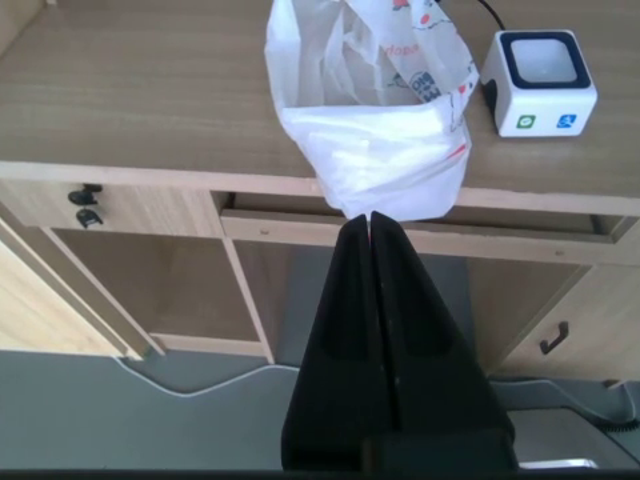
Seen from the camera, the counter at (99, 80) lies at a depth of 530 mm.
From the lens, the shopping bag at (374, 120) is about 359 mm away.
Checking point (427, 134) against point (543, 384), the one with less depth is point (427, 134).
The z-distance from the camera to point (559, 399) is 957 mm.
